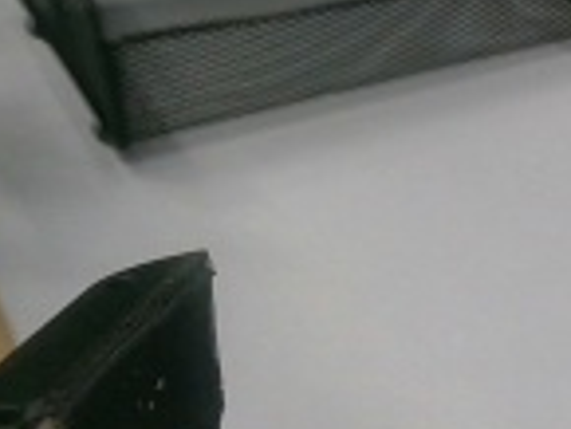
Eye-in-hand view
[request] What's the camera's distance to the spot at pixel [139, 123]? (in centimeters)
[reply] 40.4
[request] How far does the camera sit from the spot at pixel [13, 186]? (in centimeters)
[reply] 39.1
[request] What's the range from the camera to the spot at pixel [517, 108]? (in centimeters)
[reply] 43.7
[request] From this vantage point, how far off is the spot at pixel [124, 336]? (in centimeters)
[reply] 7.9
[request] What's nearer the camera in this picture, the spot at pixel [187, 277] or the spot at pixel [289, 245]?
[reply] spot at pixel [187, 277]
